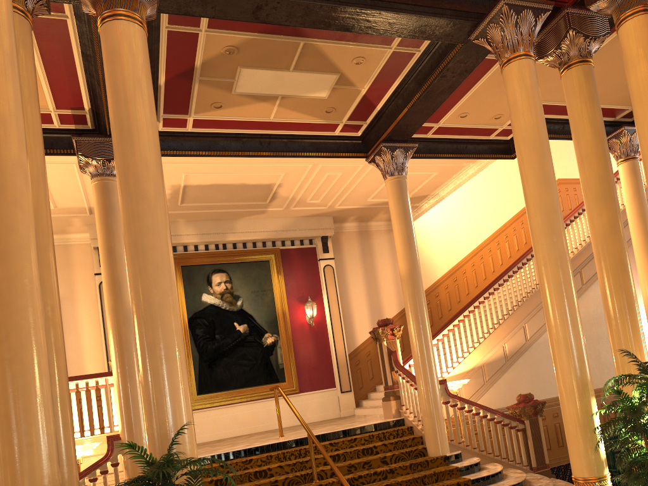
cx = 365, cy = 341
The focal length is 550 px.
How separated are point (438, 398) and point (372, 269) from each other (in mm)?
6299

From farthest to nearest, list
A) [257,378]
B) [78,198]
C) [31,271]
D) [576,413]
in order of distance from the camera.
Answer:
1. [257,378]
2. [78,198]
3. [576,413]
4. [31,271]

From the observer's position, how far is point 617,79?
8461mm

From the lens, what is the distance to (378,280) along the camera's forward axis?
14145mm

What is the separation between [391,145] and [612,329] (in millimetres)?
4575

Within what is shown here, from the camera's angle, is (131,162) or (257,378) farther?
(257,378)

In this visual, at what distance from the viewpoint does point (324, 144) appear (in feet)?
28.9

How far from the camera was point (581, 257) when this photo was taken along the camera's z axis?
11.7 m

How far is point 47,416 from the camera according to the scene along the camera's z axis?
314cm

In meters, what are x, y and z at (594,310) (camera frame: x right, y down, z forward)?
(4.84, -0.65, 11.74)

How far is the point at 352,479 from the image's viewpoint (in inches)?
306

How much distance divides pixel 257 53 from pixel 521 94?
3.08 m

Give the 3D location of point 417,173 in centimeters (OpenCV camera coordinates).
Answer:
(98, -343, 1127)

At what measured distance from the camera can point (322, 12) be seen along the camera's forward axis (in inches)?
214

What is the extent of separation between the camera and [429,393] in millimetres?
8484

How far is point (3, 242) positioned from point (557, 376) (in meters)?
4.89

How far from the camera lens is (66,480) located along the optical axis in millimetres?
3820

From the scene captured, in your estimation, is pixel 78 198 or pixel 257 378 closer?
pixel 78 198

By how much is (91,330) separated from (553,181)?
384 inches

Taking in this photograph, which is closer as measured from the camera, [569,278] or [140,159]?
[140,159]

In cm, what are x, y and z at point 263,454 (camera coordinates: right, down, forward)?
(-157, 174, 844)

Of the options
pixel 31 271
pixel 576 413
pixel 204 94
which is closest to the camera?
pixel 31 271

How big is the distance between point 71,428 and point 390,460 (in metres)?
5.18
